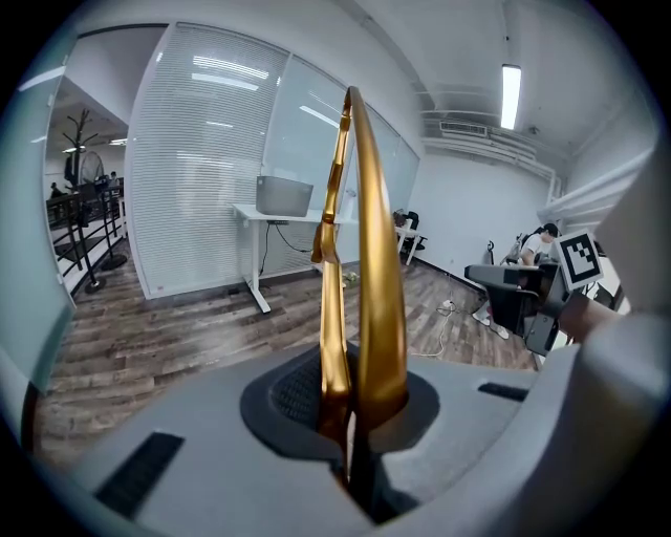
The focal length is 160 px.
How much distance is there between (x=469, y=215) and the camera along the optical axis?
2.67 metres

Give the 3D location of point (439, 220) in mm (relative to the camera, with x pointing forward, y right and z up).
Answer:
(3063, 2325, 1002)

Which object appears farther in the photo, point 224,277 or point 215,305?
point 224,277

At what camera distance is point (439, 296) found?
215.9cm

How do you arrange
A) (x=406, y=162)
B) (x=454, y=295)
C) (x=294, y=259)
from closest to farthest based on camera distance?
1. (x=294, y=259)
2. (x=454, y=295)
3. (x=406, y=162)

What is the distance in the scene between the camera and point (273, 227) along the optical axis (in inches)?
60.89

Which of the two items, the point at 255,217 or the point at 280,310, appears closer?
the point at 255,217

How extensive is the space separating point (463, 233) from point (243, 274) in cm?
399.4

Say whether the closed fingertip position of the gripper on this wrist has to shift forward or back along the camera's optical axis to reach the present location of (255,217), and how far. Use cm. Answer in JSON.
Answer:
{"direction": "forward", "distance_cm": 70.9}

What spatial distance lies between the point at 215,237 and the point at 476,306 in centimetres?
363.3

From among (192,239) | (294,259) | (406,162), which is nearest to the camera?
(192,239)

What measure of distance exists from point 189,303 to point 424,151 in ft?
15.85

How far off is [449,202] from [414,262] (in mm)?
1557

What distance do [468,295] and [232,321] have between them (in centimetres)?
356.1

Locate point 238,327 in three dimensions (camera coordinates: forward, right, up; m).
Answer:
(1.022, -0.710, -0.458)

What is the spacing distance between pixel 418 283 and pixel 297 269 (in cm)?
194.2

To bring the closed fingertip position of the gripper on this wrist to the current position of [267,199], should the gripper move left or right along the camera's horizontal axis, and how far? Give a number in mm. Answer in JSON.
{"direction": "left", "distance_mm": 412}

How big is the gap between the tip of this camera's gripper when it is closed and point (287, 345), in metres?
1.09

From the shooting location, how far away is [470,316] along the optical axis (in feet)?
5.87

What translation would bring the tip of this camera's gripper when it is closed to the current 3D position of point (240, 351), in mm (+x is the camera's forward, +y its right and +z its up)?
(756, -618, -506)

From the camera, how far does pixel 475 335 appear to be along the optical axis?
4.666ft

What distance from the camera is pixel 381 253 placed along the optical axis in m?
0.06

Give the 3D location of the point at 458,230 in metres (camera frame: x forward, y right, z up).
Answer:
(2.851, 2.660, 0.768)

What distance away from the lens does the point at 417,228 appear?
3384 mm

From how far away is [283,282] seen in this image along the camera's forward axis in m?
1.71

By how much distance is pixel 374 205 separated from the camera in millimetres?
68

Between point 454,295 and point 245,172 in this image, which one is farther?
point 454,295
